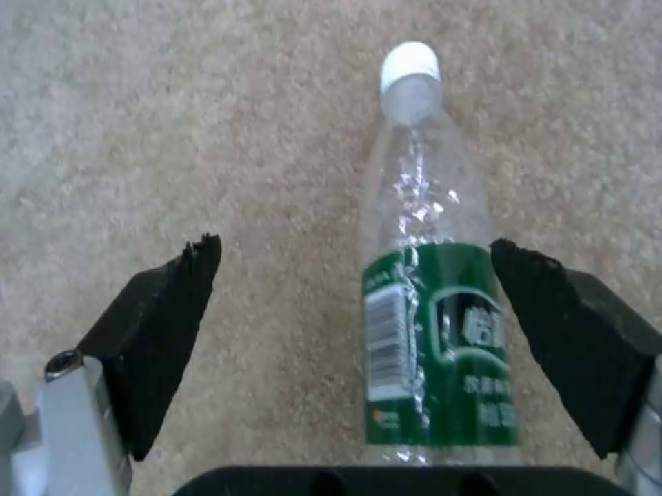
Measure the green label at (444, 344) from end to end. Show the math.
Actual size ≈ 4.9 cm
Opposite edges: (365, 346), (503, 343)
Apparent size = sqrt((503 - 365)^2 + (346 - 343)^2) = 138 px
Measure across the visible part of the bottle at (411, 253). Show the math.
Actual size ≈ 5.0 cm
Opposite edges: (360, 255), (488, 252)
Apparent size = sqrt((488 - 360)^2 + (255 - 252)^2) = 128 px
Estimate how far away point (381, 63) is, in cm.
20.8
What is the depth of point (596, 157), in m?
0.182
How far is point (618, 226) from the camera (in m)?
0.173
